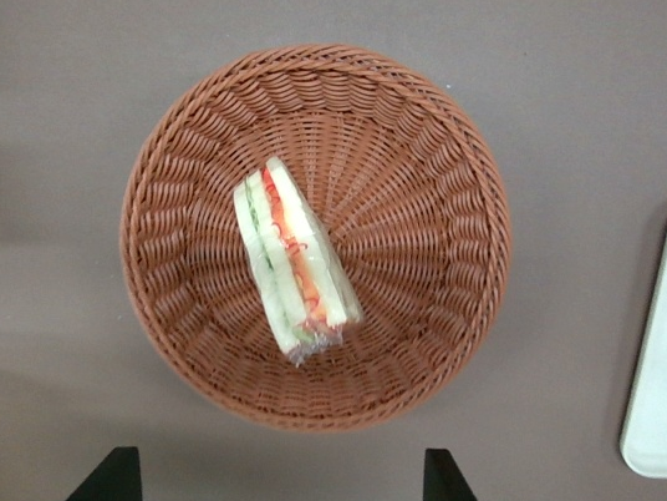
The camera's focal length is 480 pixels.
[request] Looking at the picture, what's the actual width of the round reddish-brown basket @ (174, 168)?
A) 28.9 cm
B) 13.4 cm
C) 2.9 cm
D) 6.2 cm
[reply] A) 28.9 cm
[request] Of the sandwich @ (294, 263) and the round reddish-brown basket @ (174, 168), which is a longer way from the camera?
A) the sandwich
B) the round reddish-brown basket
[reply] B) the round reddish-brown basket
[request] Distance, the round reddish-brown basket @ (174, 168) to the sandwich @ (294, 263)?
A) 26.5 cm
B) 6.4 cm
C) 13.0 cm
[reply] C) 13.0 cm
